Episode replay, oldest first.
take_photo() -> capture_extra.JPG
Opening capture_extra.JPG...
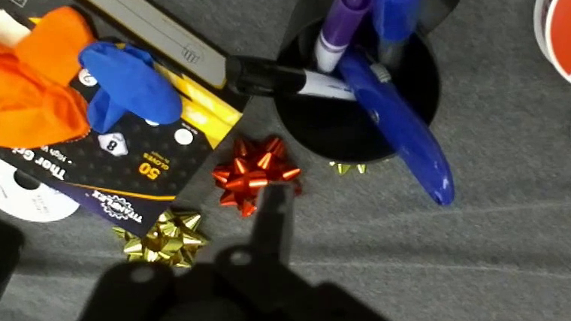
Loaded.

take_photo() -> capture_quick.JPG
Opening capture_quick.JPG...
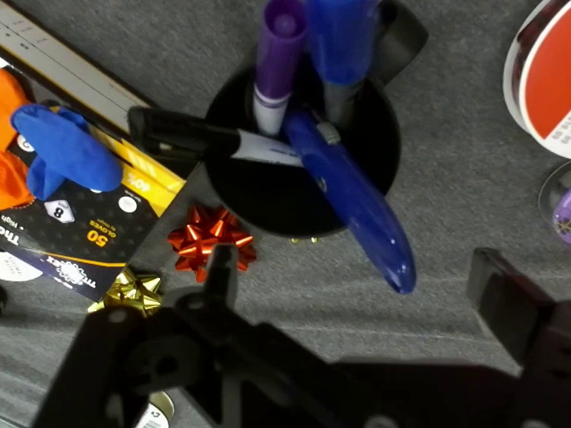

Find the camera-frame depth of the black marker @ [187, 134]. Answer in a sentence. The distance from the camera to the black marker @ [187, 134] is 150 mm.
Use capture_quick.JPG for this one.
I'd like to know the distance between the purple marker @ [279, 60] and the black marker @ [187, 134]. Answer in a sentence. From the purple marker @ [279, 60] to the black marker @ [187, 134] it is 43 mm.
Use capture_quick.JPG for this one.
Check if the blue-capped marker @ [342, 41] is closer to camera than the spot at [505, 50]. yes
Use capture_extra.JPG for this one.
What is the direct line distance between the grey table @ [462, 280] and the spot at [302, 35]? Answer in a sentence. The estimated distance from the spot at [302, 35] to the grey table @ [462, 280] is 294 mm.
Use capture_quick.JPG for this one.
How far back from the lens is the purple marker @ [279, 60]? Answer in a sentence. The camera sees the purple marker @ [279, 60] at a depth of 128 mm.
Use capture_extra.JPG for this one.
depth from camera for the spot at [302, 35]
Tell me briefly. The depth of the spot at [302, 35] is 261 mm.
